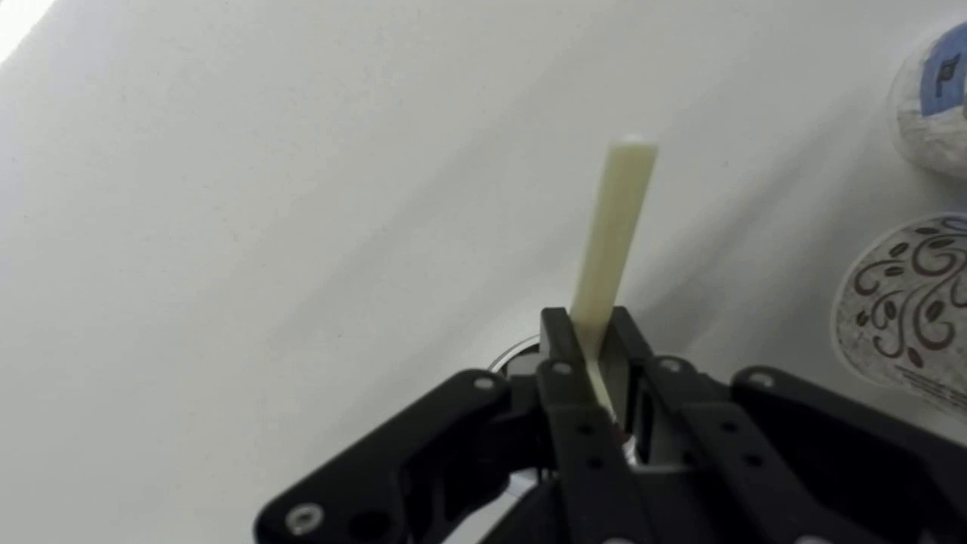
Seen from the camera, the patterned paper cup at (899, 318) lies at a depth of 23 centimetres.
